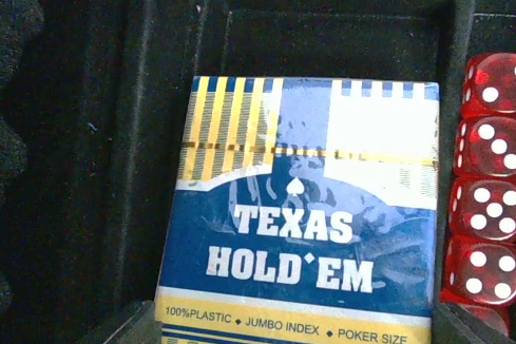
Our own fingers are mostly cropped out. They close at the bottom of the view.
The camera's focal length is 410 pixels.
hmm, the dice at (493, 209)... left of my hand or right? Confirmed: right.
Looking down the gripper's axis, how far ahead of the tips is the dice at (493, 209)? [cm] Approximately 2.0 centimetres.
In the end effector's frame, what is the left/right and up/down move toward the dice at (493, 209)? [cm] Move 5.0 centimetres to the right and 2.1 centimetres up.
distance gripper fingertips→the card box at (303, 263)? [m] It measures 0.016 metres.
